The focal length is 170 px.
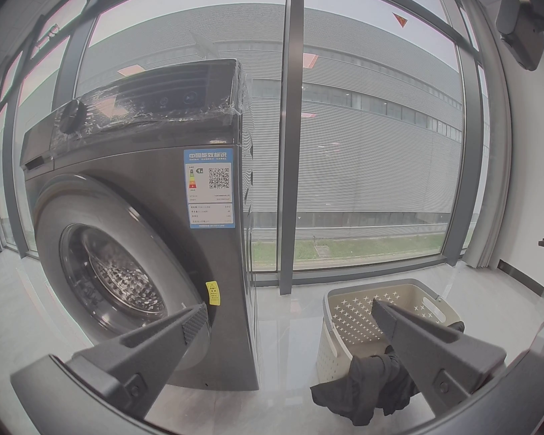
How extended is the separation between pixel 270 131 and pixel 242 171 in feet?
2.165

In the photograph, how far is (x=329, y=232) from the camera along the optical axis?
0.983 m

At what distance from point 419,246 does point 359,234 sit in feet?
2.103

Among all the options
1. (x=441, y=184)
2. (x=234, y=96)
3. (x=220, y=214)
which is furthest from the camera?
(x=441, y=184)

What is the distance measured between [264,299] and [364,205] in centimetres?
78.7

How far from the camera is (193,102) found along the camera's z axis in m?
0.183

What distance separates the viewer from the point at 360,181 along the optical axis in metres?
0.900

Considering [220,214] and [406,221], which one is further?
[406,221]

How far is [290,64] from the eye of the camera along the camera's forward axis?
57.7cm

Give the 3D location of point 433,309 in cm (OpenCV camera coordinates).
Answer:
(50.1, 29.1, 36.8)

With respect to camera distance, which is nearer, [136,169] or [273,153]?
[136,169]

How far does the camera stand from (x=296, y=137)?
677 mm

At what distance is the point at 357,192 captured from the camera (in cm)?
91.9

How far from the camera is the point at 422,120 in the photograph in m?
0.791

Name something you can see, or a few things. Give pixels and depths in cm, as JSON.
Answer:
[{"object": "dark grey washing machine", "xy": [158, 230], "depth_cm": 21.3}, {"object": "beige laundry basket", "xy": [340, 316], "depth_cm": 49.3}]

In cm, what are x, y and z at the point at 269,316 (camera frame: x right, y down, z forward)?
(-1.8, 47.7, 76.7)

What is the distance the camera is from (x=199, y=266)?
26.0 cm

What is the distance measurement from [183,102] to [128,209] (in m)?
0.153
